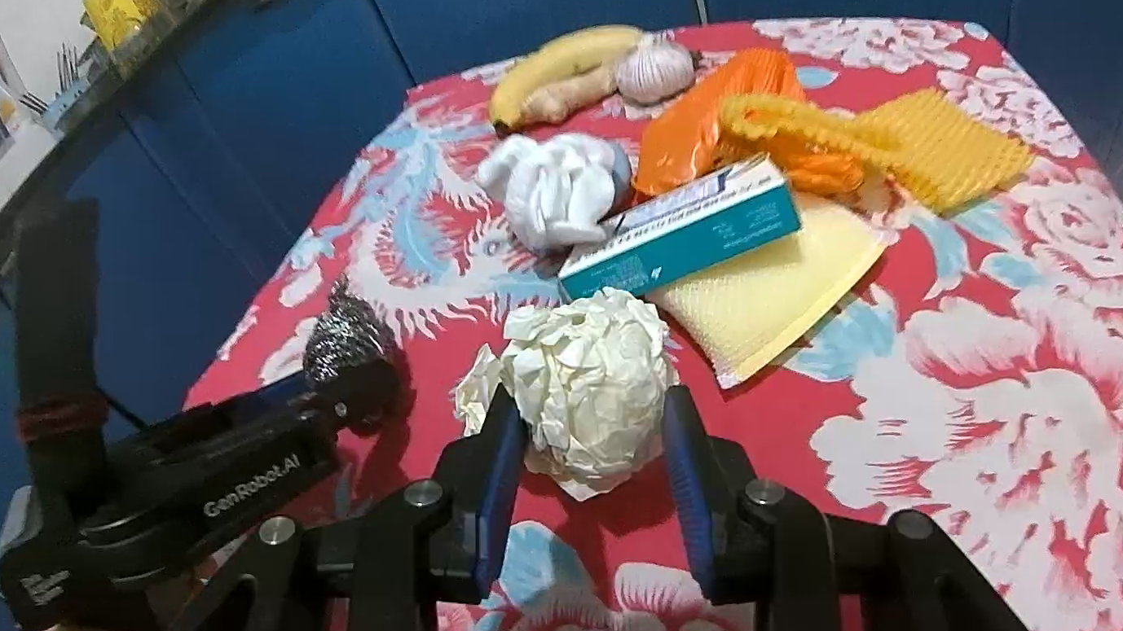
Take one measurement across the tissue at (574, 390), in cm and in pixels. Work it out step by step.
Actual span: about 5.1 cm
Opposite edges: (529, 468), (631, 295)
Span in the image = sqrt((631 - 529)^2 + (468 - 295)^2) = 201 px
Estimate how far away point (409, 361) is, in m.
0.225
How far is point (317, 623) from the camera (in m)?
0.055
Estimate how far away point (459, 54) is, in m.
0.573
